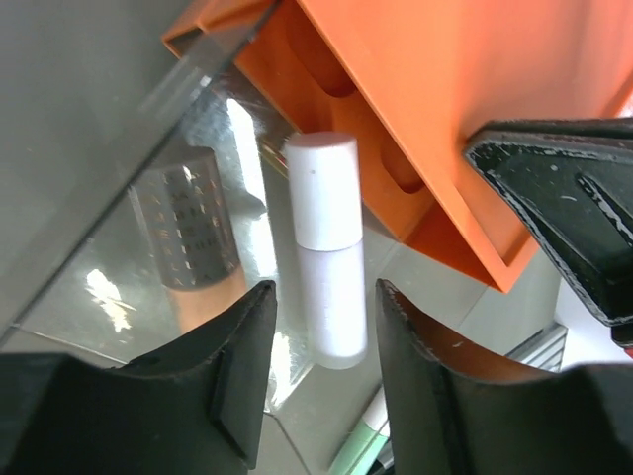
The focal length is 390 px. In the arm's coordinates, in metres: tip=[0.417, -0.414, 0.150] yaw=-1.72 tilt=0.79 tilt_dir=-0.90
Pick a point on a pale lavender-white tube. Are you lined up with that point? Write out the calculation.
Pale lavender-white tube: pixel (324, 247)
Spot straight below the gripper: (309, 278)
Error right in the image ≈ 0.005 m
Error up in the image ≈ 0.013 m
Image right, in the arm's axes = (cos(yaw), sin(yaw)) = (cos(-1.72), sin(-1.72)) = (-0.149, -0.989)
Image up, in the arm's axes = (-sin(yaw), cos(yaw)) = (0.989, -0.149)
Move = error right × image right + error up × image up = 0.005 × (-0.149, -0.989) + 0.013 × (0.989, -0.149) = (0.012, -0.007) m
Goal = tip + move = (0.417, -0.414) + (0.012, -0.007) = (0.429, -0.421) m
Length of the move = √(0.012² + (-0.007)²) = 0.014 m
Lined up (within 0.02 m)? 0.014 < 0.02, so yes
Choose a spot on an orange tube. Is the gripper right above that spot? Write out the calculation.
Orange tube: pixel (194, 233)
Spot straight below the gripper: (309, 278)
Error right in the image ≈ -0.041 m
Error up in the image ≈ 0.023 m
Image right, in the arm's axes = (cos(yaw), sin(yaw)) = (cos(-1.72), sin(-1.72)) = (-0.149, -0.989)
Image up, in the arm's axes = (-sin(yaw), cos(yaw)) = (0.989, -0.149)
Move = error right × image right + error up × image up = -0.041 × (-0.149, -0.989) + 0.023 × (0.989, -0.149) = (0.029, 0.037) m
Goal = tip + move = (0.417, -0.414) + (0.029, 0.037) = (0.446, -0.377) m
Length of the move = √(0.029² + 0.037²) = 0.047 m
Lined up (within 0.02 m)? 0.047 ≥ 0.02, so no
